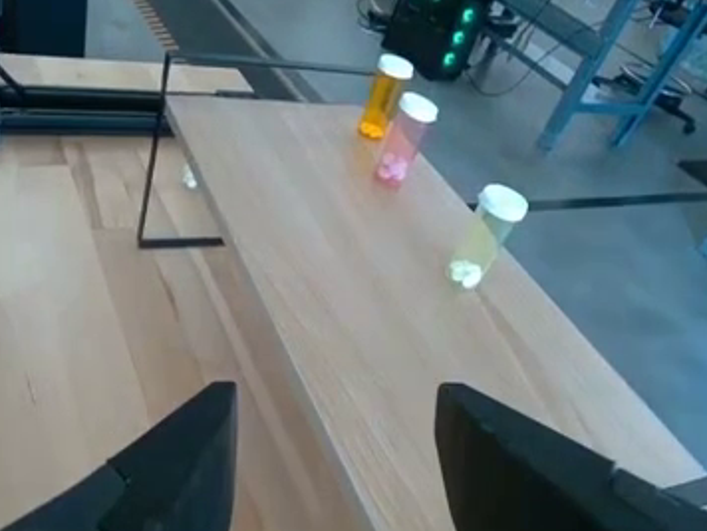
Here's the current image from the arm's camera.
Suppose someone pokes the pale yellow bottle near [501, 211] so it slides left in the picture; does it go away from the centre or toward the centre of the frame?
Toward the centre.
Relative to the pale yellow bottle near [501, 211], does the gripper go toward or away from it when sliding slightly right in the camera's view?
Toward.
